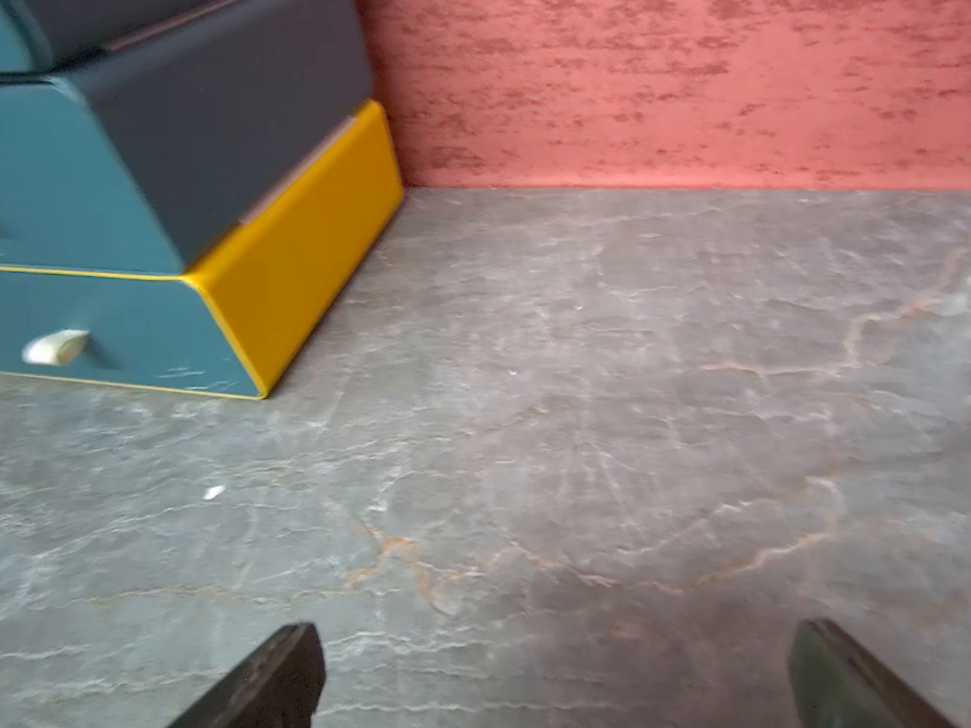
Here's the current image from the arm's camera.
> Which way should you move, and how far in each direction, so you point directly at the drawer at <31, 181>?
199 mm to the left / 60 mm up.
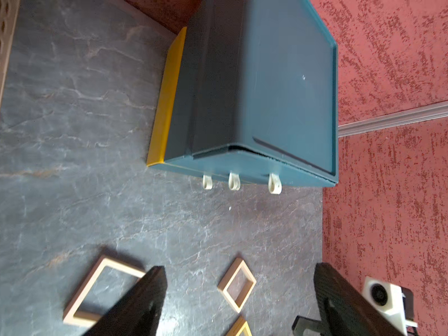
> Which way should you move, and how far in each direction, so you point directly at the tan-yellow brooch box at <237, 325>?
6 mm to the left / 369 mm down.
